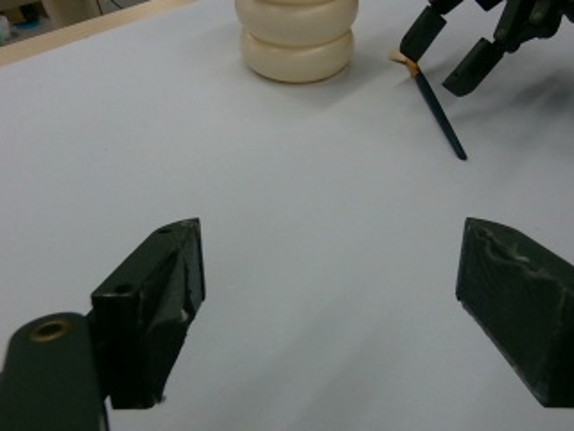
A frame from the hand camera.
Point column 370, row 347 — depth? approximately 182 mm
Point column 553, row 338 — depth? approximately 69 mm
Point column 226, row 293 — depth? approximately 203 mm
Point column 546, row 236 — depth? approximately 226 mm
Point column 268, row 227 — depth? approximately 232 mm
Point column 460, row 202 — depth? approximately 245 mm
